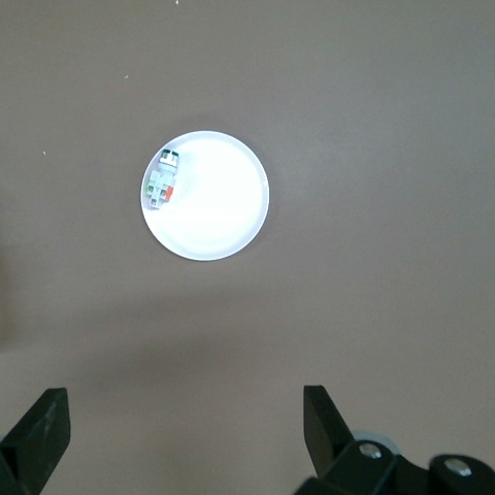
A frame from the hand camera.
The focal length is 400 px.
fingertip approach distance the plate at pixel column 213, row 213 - 435 mm.
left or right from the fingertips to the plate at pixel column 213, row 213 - Right.
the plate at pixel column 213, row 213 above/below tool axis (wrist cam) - 62 mm up.
